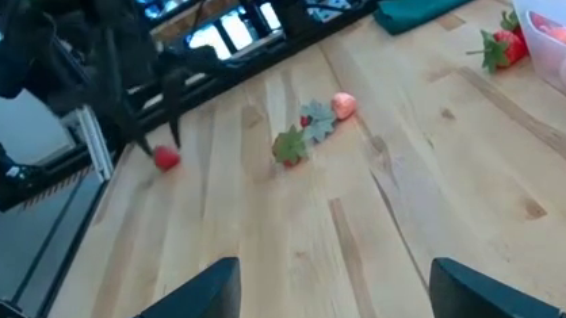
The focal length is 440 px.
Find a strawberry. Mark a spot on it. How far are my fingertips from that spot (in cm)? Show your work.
Where the fingertips would meet: at (350, 278), depth ≈ 10.9 cm
Strawberry: at (504, 52), depth ≈ 39.7 cm
Forward = object depth - fingertip depth = 39.7 - 10.9 = 28.8 cm
Right of the fingertips ≈ 16.7 cm
Down from the fingertips ≈ -15.5 cm
Distance = √(forward² + right² + down²) = √(28.8² + 16.7² + (-15.5)²) = 36.7 cm
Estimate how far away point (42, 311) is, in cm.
46.4
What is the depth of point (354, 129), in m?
0.45
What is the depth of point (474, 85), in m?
0.41
